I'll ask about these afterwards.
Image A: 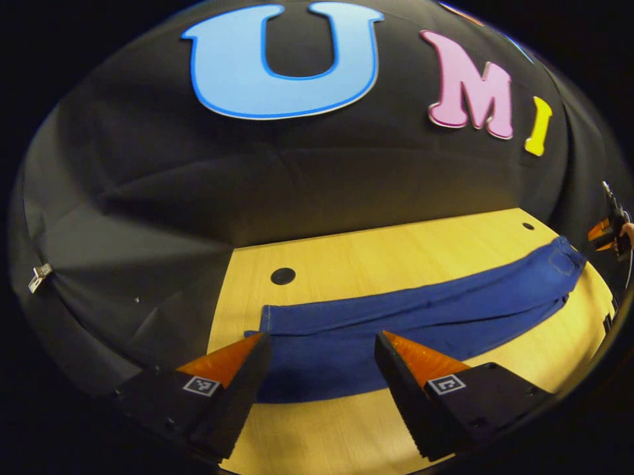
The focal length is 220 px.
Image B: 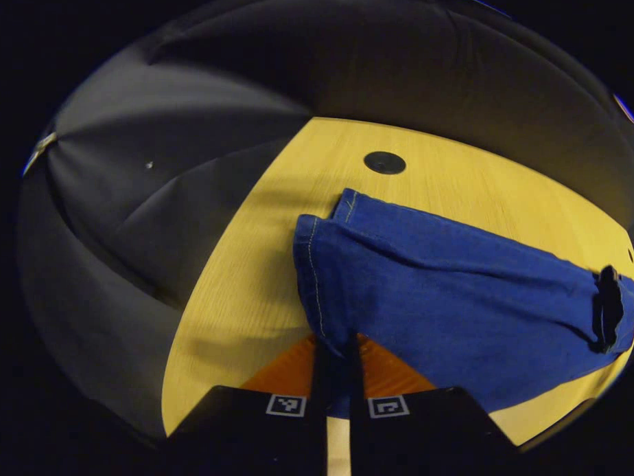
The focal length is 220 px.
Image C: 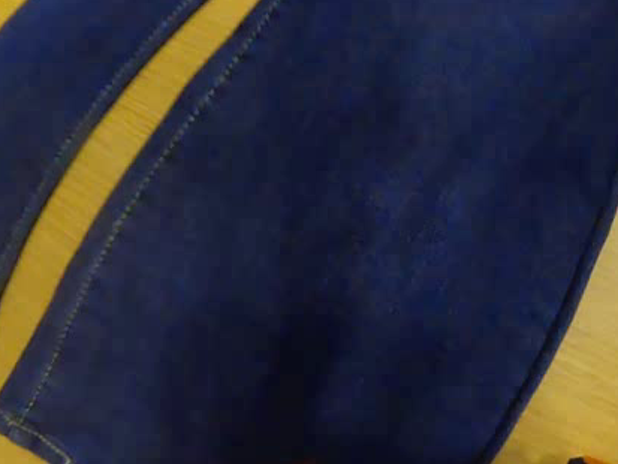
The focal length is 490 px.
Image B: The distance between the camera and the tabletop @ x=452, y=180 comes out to 24 cm.
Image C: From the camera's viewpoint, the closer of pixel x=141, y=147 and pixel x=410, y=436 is pixel x=410, y=436.
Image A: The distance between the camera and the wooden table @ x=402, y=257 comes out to 45 cm.
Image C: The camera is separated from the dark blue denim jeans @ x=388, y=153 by 13 cm.
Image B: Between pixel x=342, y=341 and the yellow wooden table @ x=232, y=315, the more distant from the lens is the yellow wooden table @ x=232, y=315.
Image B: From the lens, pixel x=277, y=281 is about 17 cm away.
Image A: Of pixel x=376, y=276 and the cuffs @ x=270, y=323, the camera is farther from pixel x=376, y=276.
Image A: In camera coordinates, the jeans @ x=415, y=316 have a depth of 30 cm.
